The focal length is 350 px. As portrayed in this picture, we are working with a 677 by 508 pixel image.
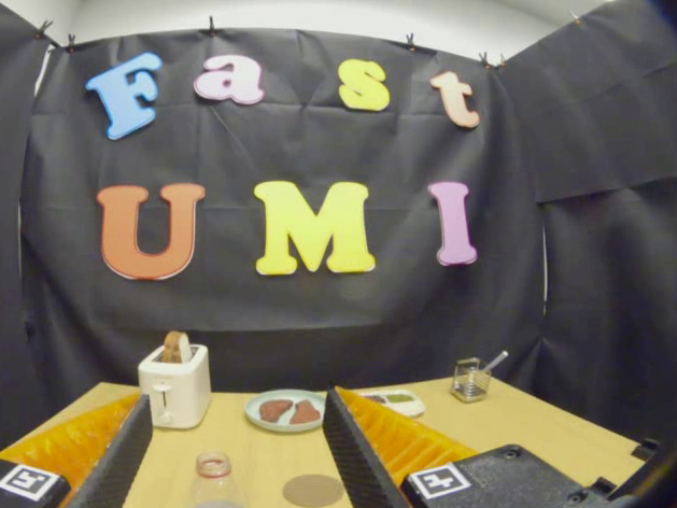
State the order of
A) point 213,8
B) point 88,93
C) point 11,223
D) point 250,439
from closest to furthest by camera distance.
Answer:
point 250,439 → point 11,223 → point 88,93 → point 213,8

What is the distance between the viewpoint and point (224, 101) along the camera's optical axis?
3.188 ft

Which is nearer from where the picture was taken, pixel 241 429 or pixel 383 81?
pixel 241 429

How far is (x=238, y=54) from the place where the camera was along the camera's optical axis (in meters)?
1.001

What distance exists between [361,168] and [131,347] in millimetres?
922

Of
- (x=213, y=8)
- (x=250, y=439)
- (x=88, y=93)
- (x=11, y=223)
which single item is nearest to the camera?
(x=250, y=439)

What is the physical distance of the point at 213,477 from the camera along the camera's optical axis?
0.239 m

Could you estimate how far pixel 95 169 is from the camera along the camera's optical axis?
2.806 ft

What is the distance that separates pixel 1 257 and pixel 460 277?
143.6 cm

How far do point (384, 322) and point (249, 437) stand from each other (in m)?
0.573

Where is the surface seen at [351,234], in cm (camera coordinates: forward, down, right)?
(104.3, -6.7, 4.0)

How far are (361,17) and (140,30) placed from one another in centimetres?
91.0

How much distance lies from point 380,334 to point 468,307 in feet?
1.130

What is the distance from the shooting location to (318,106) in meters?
1.051

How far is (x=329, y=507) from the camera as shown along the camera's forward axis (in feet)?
1.270

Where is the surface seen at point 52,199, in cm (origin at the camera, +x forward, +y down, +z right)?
(77.1, -19.9, -81.8)

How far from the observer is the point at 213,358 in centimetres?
90.3

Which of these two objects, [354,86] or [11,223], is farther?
[354,86]

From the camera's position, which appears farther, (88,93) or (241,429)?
(88,93)

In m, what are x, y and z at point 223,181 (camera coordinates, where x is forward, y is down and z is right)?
(0.953, -0.243, -0.321)

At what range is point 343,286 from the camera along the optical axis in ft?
3.351

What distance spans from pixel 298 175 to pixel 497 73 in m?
1.148

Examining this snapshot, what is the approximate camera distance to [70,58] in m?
0.830
